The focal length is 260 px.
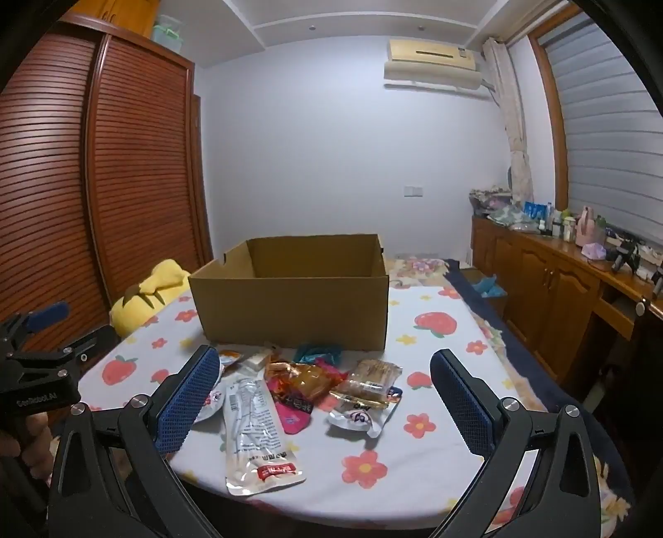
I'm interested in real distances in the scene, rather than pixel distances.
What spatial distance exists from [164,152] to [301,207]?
1.364 metres

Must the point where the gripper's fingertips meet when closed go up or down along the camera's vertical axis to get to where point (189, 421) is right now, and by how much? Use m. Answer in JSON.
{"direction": "down", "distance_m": 0.017}

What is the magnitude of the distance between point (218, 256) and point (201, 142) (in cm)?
119.5

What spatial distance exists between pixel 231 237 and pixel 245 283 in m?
2.235

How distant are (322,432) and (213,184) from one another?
8.187 feet

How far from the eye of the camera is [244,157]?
6.897ft

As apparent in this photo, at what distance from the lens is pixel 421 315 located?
0.446 m

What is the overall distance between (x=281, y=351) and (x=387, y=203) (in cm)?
198.8

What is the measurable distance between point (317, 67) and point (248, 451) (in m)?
2.537

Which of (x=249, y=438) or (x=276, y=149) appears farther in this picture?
(x=276, y=149)

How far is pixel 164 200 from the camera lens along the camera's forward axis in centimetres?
104.9

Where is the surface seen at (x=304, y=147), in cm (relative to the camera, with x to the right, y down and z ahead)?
(-17.6, -110.2, 202.1)

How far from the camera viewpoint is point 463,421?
0.070 m

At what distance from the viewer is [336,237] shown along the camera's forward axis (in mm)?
545

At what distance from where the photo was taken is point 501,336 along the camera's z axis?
0.753 metres

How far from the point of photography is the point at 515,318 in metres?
1.357

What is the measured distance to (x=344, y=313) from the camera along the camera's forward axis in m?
0.345

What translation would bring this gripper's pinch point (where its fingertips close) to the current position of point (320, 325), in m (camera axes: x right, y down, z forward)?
(-0.007, 0.038, 0.229)

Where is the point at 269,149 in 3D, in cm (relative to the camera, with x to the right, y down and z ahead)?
(-49.4, -111.7, 205.7)

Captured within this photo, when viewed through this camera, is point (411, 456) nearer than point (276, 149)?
Yes

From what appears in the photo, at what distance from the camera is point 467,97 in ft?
5.393

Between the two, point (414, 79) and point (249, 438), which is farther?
point (414, 79)

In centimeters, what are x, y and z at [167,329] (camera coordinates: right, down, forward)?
(-32.3, 11.4, 44.3)

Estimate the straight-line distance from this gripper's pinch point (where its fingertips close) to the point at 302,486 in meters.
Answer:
0.170

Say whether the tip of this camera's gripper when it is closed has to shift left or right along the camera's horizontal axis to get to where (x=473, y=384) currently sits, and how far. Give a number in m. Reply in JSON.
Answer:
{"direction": "right", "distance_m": 0.052}

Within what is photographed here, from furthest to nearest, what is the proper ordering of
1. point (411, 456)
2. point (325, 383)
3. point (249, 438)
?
point (325, 383), point (249, 438), point (411, 456)

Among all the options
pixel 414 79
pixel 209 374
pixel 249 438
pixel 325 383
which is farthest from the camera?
pixel 414 79
